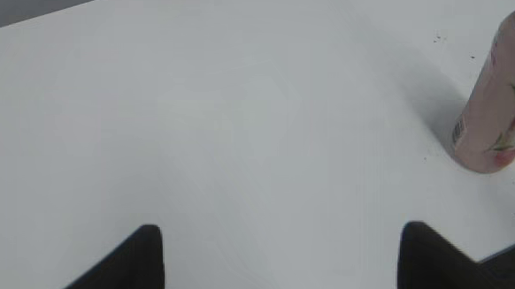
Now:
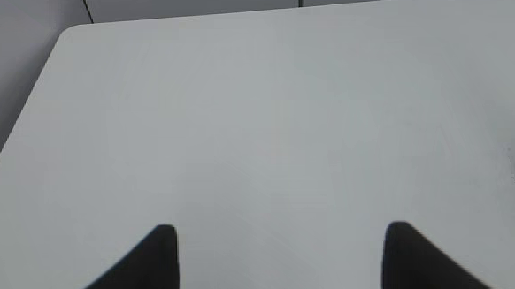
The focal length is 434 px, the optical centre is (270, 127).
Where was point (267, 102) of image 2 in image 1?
[179, 96]
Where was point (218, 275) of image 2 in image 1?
out of view
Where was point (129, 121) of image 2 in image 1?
[32, 155]
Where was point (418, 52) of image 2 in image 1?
[314, 6]
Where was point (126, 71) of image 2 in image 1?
[9, 96]
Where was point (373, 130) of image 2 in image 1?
[291, 100]
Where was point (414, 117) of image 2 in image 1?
[326, 77]
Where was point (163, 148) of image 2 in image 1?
[81, 177]
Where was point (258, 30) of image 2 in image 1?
[146, 14]
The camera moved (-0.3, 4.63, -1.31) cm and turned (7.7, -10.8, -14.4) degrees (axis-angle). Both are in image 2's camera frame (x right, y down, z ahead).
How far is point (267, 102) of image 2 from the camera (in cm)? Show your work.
Same point in image 1: (179, 96)
Lens distortion: small
Without the rotation = (179, 96) rotated by (-7.7, 10.8, 14.4) degrees = (265, 143)
Parallax in y = 143 - 102 = 41 px
Pixels from centre = 143 - 127 = 16 px
Depth = (focal length * move down - pixels from centre * move ahead) / parallax = (434 * 4.63 - 16 * (-1.31)) / 41 = (2009.42 - (-20.96)) / 41 = 2030.38 / 41 = 49.5 cm
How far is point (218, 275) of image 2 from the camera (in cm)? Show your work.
Same point in image 1: out of view, so can't triangulate
Depth ~ 35.5 cm
